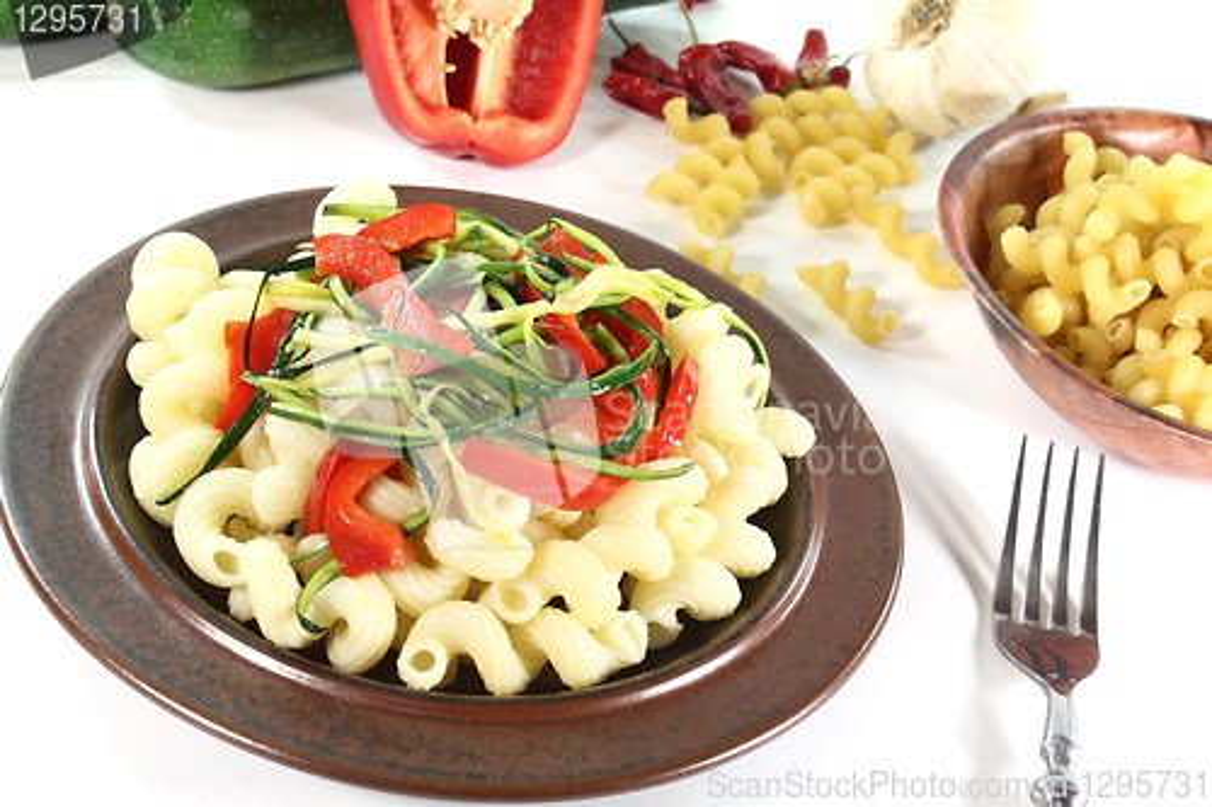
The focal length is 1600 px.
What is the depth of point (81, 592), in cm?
35.9
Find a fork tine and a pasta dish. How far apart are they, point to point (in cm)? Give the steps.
Fork tine: at (1065, 556), depth ≈ 42.7 cm
Pasta dish: at (456, 444), depth ≈ 38.3 cm
Gap across the image ≈ 16.1 cm
Depth gap = 42.7 - 38.3 = 4.4 cm
Total distance = √(gap across the image² + depth gap²) = √(16.1² + 4.4²) = 16.7 cm
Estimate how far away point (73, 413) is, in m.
0.402
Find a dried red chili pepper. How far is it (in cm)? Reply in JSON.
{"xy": [641, 93], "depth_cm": 65.3}
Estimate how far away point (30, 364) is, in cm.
40.7
